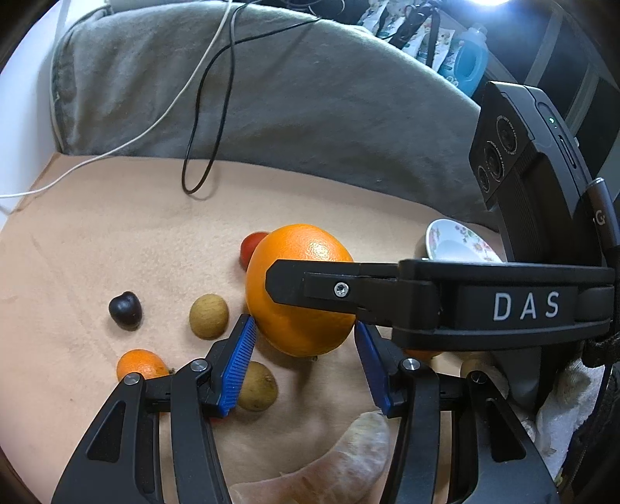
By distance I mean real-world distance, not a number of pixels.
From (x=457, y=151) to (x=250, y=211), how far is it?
28.8cm

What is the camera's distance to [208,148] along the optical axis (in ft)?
0.781

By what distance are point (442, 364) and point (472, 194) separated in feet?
0.984

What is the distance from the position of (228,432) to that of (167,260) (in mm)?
127

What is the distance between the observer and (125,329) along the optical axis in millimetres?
117

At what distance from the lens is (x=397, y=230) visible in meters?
0.273

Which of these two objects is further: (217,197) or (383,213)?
(383,213)

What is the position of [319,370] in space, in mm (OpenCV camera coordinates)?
(9, 75, 147)

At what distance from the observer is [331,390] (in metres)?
0.139

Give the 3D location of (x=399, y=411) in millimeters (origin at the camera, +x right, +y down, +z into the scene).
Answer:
(30, 49, 60)

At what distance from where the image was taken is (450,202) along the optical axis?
341 mm

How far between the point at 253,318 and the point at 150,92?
253mm

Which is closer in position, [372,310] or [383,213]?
[372,310]

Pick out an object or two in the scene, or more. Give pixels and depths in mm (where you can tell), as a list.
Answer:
- peeled citrus segment (329, 465)
- dark cherry (125, 305): 114 mm
- orange (298, 248): 115 mm
- red tomato (252, 246)
- small mandarin (140, 365): 90 mm

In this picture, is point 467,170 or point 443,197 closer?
point 467,170

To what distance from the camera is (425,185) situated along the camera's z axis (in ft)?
1.024

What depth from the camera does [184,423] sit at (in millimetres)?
47

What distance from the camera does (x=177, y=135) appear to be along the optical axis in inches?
8.54
